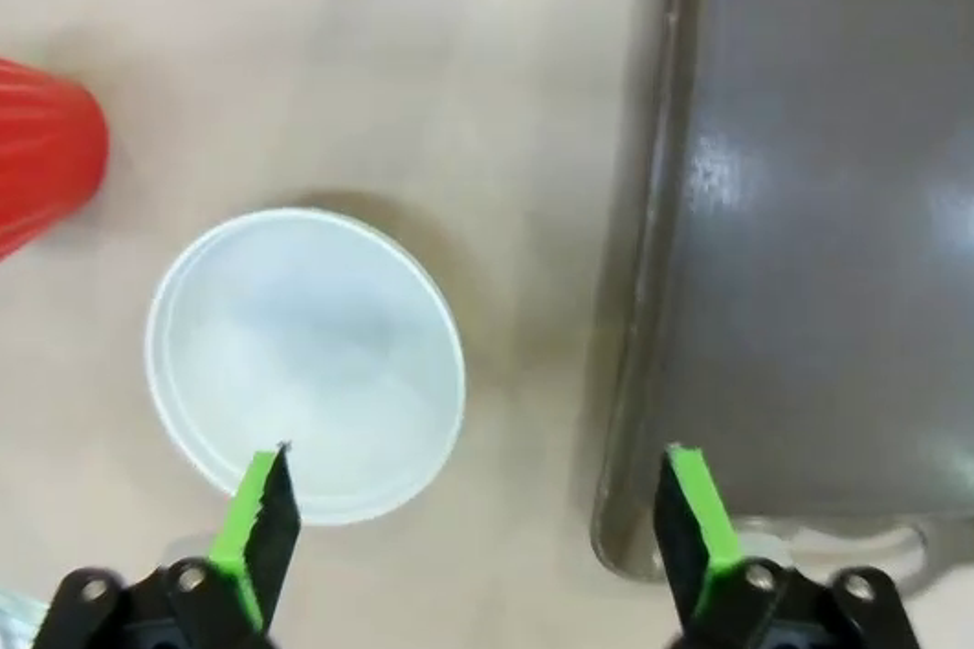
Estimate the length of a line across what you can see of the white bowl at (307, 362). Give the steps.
Physical size ≈ 12.2 cm
Opposite edges: (150, 303), (460, 421)
Size in pixels = sqrt((460 - 150)^2 + (421 - 303)^2) = 332 px
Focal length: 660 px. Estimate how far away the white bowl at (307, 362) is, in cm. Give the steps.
Depth = focal length * physical size / size in pixels = 660 * 12.2 / 332 = 24.3 cm
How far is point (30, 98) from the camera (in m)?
0.185
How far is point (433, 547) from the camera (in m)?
0.281
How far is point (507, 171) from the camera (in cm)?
24.2
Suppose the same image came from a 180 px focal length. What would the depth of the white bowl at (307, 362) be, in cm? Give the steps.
Depth = focal length * physical size / size in pixels = 180 * 12.2 / 332 = 6.6 cm
